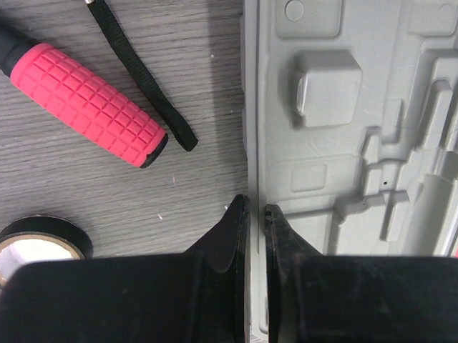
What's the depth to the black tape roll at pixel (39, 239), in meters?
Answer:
approximately 0.140 meters
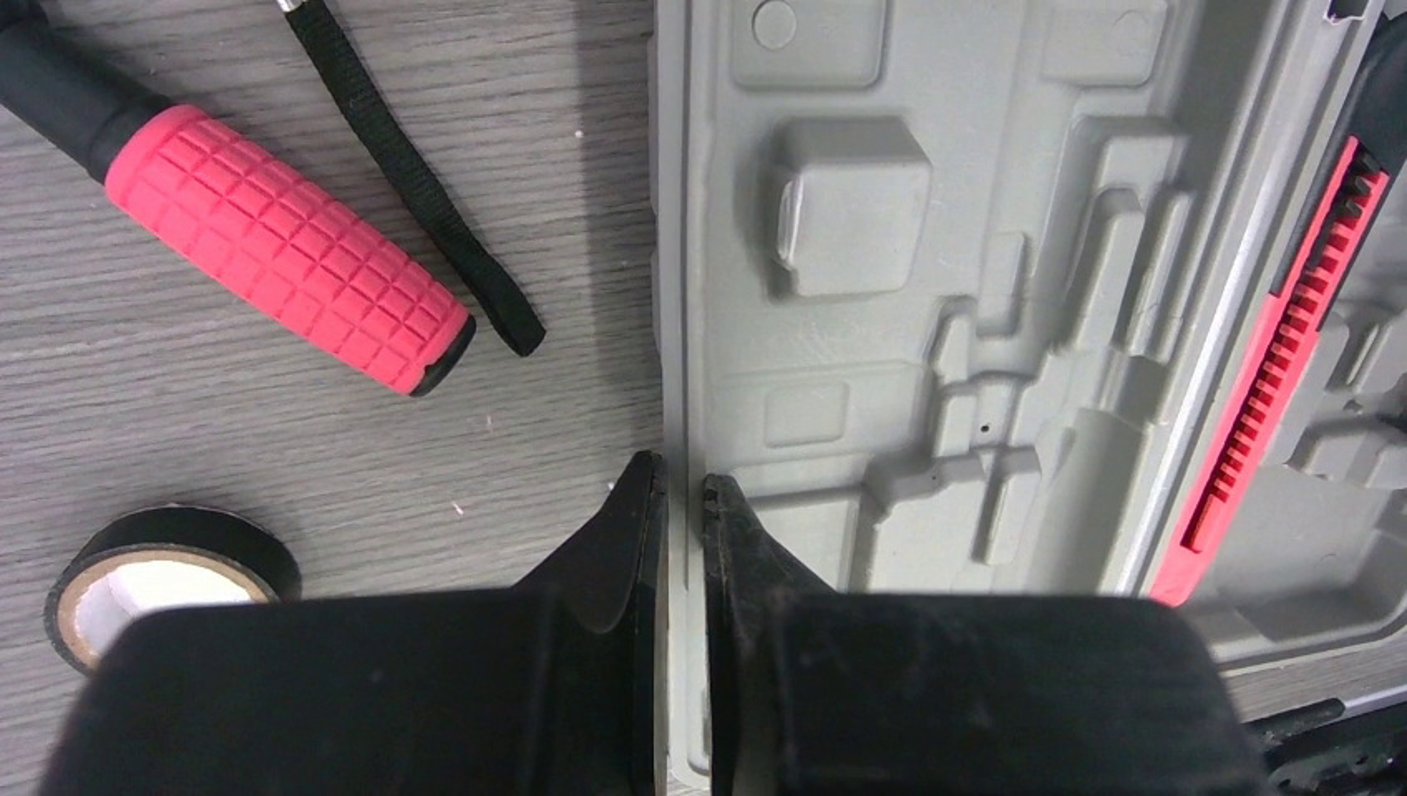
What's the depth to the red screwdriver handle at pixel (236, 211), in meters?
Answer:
approximately 0.106 meters
